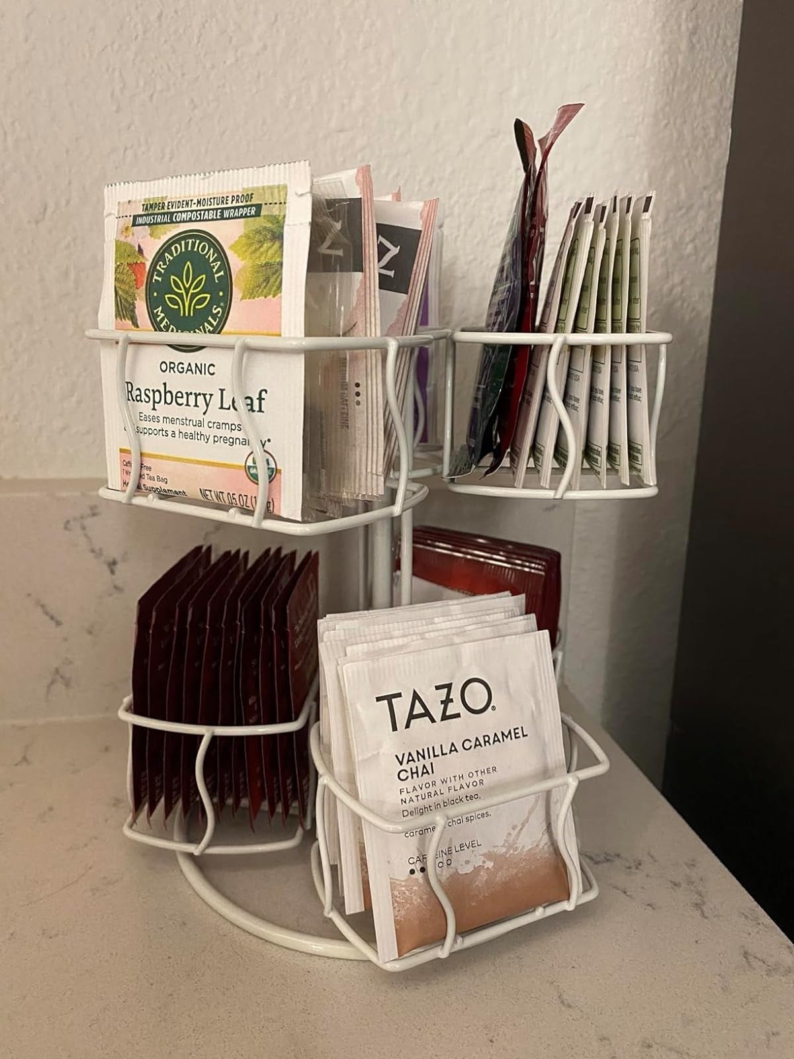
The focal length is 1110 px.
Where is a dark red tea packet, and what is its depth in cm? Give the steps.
Location: (303, 664)
Opposite edges: (301, 825), (309, 554)
Apparent size = √((309 - 301)² + (825 - 554)²) = 271 px
Actual size ≈ 7.7 cm
Distance = focal length · actual size / apparent size = 1110 · 7.7 / 271 = 31.5 cm
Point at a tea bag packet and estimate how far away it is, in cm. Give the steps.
Location: (527, 287)
Opposite edges: (495, 468), (559, 109)
Apparent size = √((559 - 495)² + (468 - 109)²) = 365 px
Actual size ≈ 9.1 cm
Distance = focal length · actual size / apparent size = 1110 · 9.1 / 365 = 27.7 cm
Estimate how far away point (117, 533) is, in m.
0.38
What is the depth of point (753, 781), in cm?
38.0
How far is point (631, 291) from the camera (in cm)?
27.7
